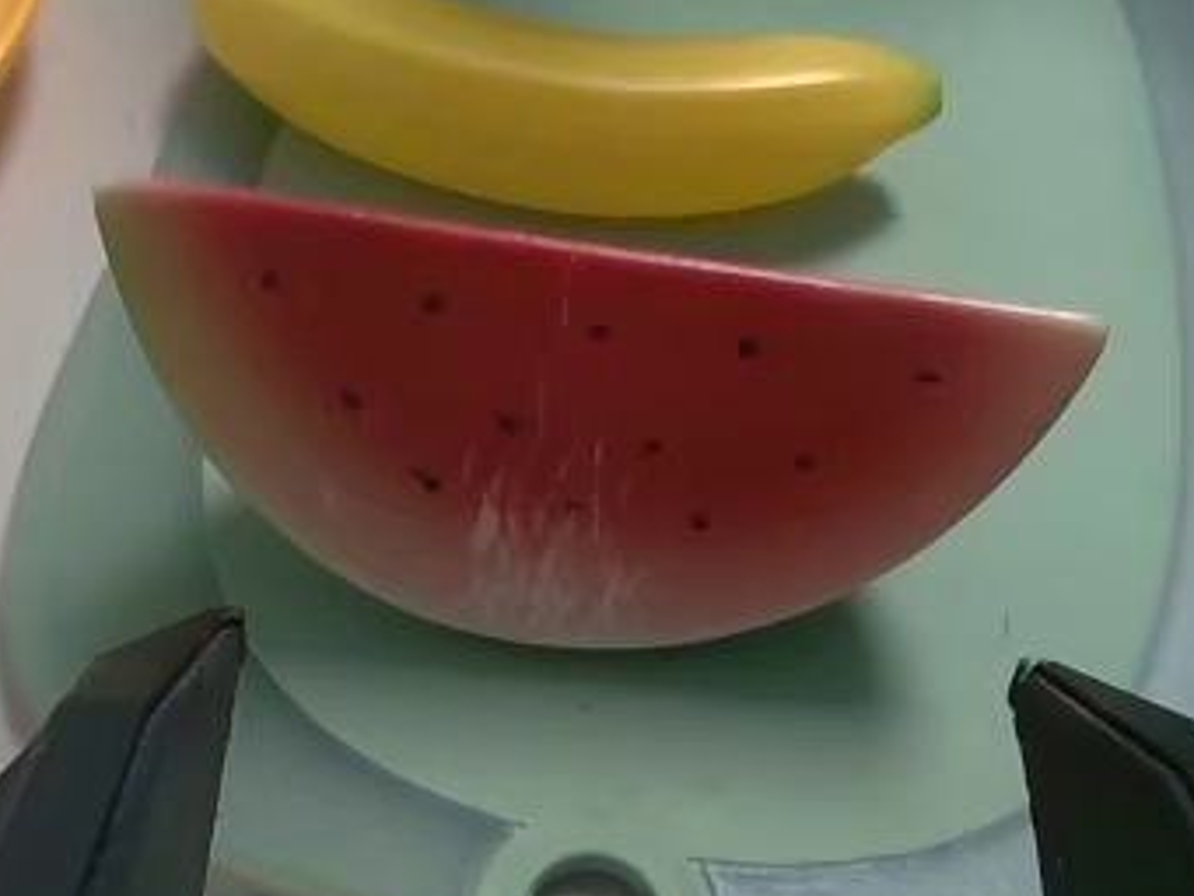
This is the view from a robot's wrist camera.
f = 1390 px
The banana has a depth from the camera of 253 mm.
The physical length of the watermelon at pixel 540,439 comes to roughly 105 mm.
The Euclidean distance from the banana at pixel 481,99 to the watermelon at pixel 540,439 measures 107 mm.
